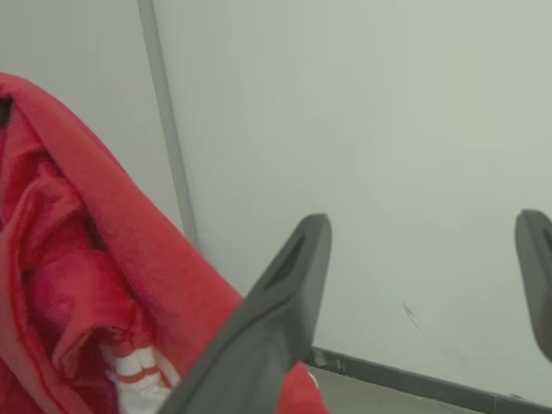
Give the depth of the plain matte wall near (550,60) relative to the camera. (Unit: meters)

0.569 m

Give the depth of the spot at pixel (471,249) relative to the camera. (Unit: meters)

0.721 m

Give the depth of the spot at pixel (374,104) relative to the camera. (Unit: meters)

0.756 m

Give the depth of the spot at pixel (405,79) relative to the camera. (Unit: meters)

0.712 m

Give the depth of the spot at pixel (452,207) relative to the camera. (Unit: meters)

0.721 m

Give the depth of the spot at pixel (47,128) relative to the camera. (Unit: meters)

0.195 m

